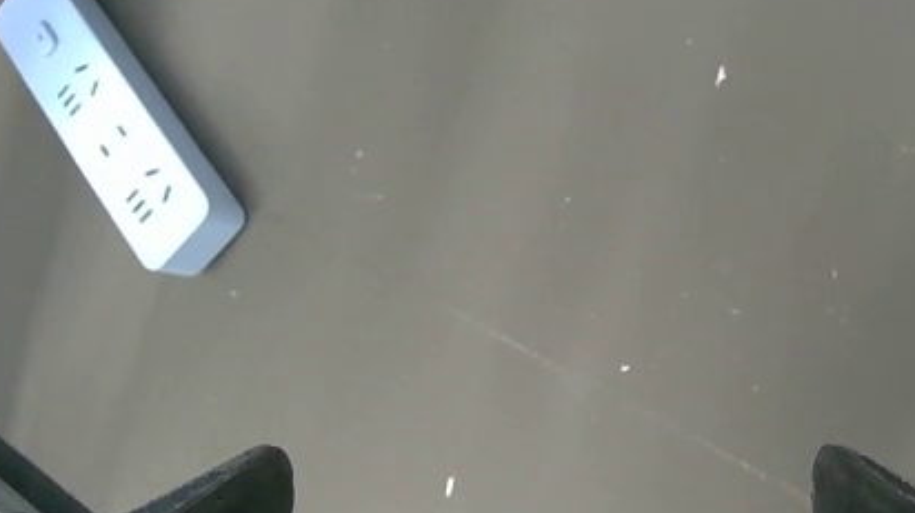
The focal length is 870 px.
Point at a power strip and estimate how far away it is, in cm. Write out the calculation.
Location: (165, 196)
Edge pixels: (69, 152), (156, 90)
Size in the image = sqrt((156 - 69)^2 + (152 - 90)^2) = 107 px
Real size ≈ 4.9 cm
Depth = focal length * real size / size in the image = 870 * 4.9 / 107 = 39.8 cm
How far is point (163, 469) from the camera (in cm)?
42.0
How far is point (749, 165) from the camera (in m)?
0.293
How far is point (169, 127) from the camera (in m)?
0.388
